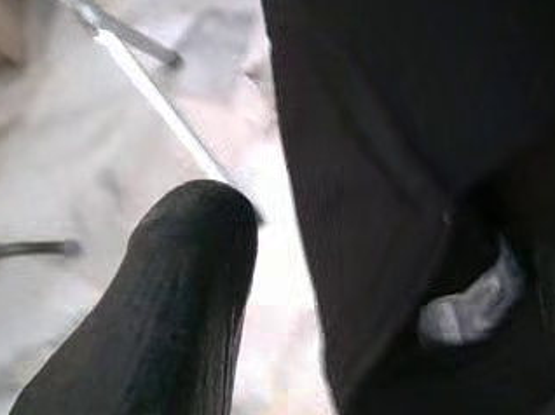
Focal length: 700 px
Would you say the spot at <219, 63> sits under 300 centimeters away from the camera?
yes
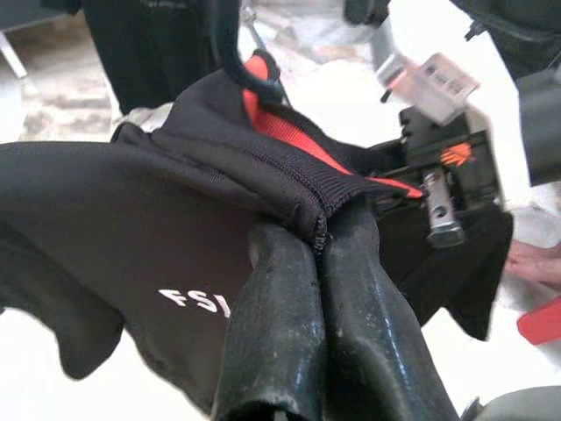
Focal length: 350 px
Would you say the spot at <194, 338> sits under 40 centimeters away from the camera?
yes
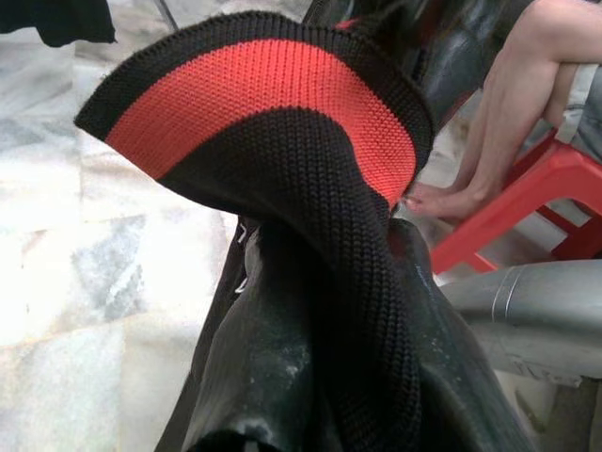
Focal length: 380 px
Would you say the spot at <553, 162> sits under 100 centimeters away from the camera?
yes
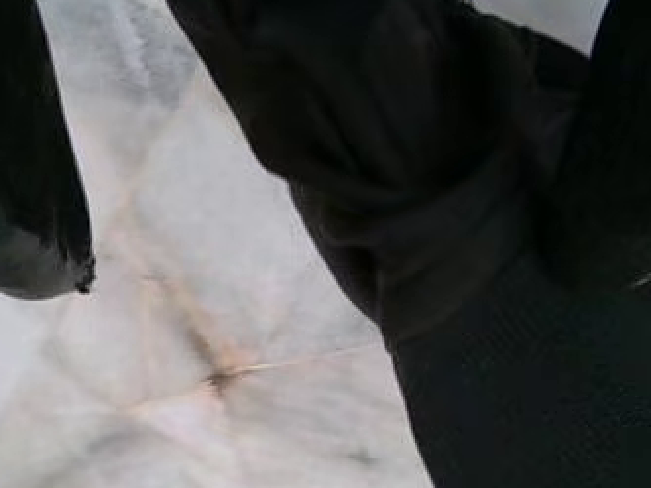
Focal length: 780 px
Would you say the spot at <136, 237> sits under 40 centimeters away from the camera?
no
